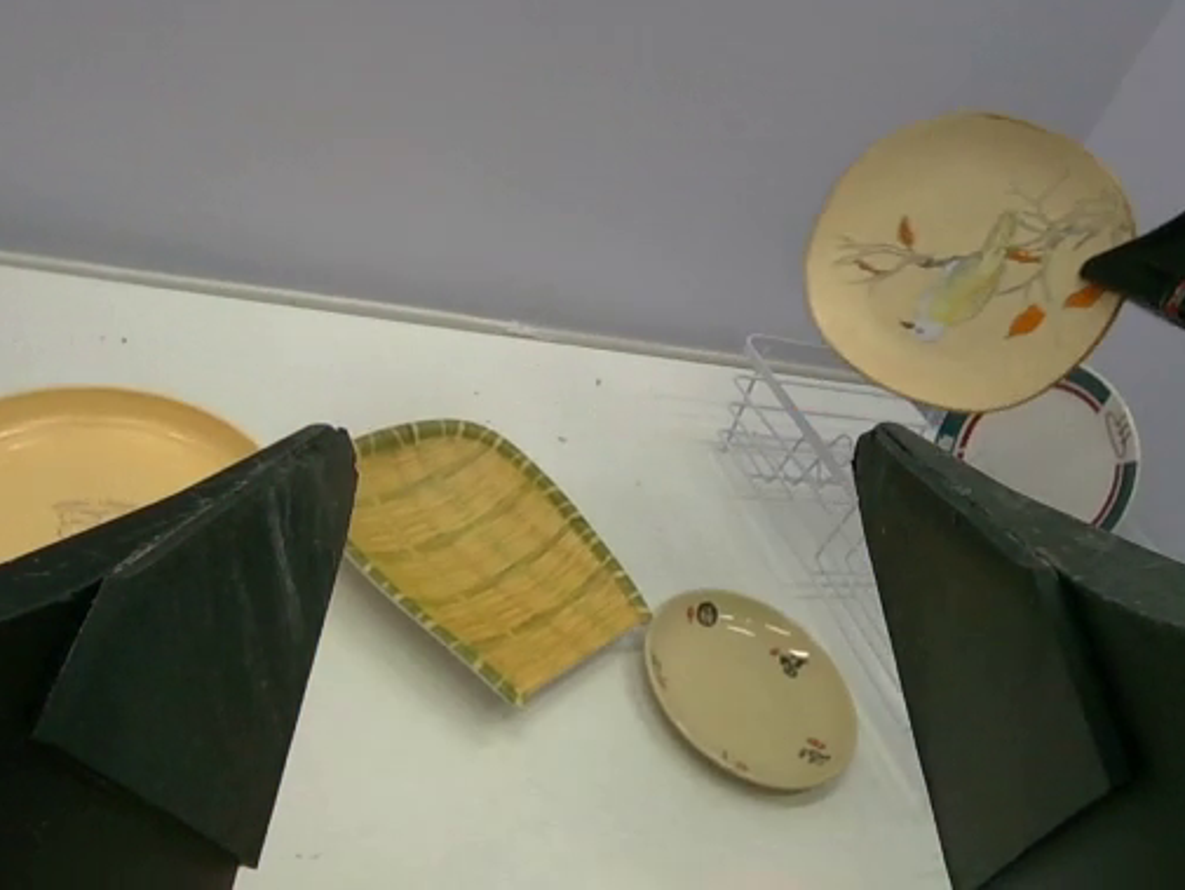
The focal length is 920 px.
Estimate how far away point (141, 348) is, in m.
0.643
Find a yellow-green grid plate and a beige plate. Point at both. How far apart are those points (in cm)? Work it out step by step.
Yellow-green grid plate: pixel (470, 538), depth ≈ 60.6 cm
Beige plate: pixel (752, 689), depth ≈ 60.1 cm
Offset in the image plane ≈ 21.0 cm
Depth offset = 60.6 - 60.1 = 0.5 cm
Total distance = √(offset in the image plane² + depth offset²) = √(21.0² + 0.5²) = 21.0 cm
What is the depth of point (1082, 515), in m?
0.764
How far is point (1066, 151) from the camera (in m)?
0.564
